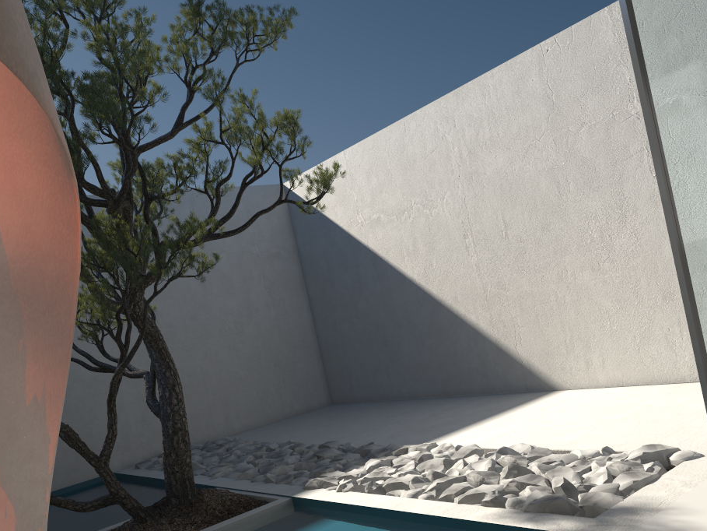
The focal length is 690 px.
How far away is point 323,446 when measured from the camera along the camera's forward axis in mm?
5324

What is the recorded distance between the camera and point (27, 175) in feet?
1.01

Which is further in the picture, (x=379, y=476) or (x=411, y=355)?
(x=411, y=355)

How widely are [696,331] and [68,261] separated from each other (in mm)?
2274

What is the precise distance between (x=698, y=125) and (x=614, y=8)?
9.60 ft

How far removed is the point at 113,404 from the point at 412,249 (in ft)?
12.3

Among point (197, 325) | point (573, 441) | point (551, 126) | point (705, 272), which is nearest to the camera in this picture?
point (705, 272)

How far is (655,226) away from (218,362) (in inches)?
184

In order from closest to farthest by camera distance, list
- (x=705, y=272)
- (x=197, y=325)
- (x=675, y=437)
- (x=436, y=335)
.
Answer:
(x=705, y=272) < (x=675, y=437) < (x=436, y=335) < (x=197, y=325)

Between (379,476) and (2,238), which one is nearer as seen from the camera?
(2,238)

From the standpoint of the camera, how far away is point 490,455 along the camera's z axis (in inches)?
156

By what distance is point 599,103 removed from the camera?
5.18 m

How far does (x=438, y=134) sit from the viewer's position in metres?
6.46

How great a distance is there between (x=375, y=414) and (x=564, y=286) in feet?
7.38

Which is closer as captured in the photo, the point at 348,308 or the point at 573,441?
the point at 573,441

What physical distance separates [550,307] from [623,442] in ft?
7.13

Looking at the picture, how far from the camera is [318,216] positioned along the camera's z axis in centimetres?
804

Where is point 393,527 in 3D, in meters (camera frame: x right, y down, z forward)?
(0.19, 1.25, 3.19)

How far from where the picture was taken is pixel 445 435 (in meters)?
4.86

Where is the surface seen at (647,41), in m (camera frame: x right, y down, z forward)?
(0.98, -0.74, 2.35)

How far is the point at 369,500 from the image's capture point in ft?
11.8

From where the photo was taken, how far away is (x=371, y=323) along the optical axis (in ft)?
24.7

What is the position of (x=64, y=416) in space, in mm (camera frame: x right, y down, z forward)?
(-2746, 1436, 6481)
